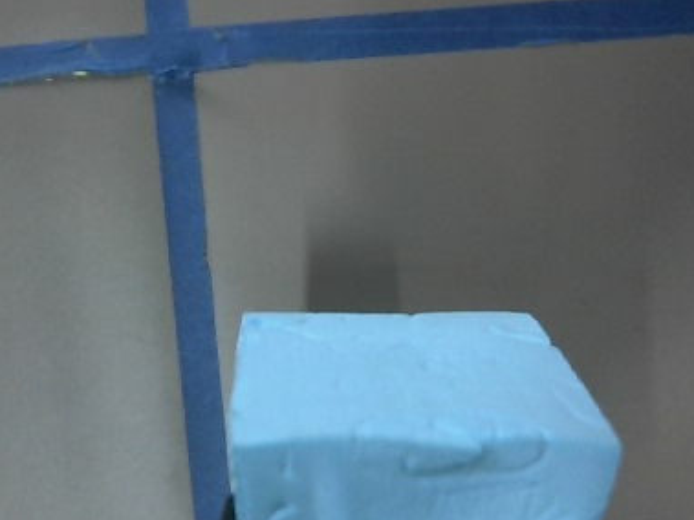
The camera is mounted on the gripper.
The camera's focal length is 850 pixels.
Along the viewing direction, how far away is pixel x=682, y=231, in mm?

205 millimetres

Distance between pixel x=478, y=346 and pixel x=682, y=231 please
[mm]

74 millimetres

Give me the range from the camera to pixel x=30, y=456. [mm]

219 millimetres

